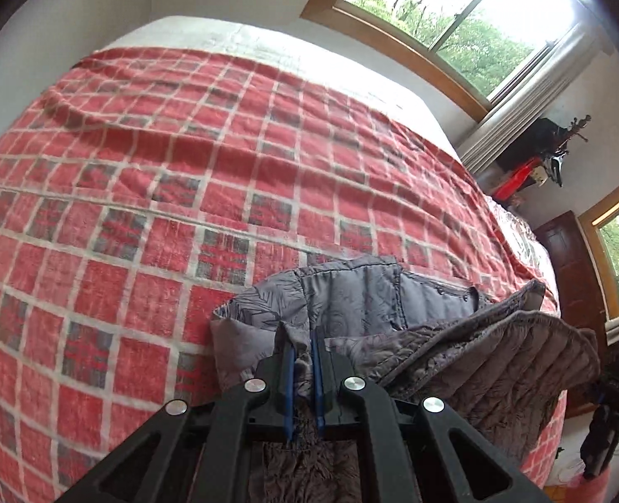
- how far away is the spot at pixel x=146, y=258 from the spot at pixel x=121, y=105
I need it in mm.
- 242 millimetres
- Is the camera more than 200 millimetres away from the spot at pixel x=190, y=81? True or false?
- true
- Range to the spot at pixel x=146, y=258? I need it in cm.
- 17.5 centimetres
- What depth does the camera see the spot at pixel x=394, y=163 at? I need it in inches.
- 15.3 inches
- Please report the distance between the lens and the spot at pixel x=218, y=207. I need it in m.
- 0.223 metres
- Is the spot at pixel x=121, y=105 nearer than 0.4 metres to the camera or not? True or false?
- true
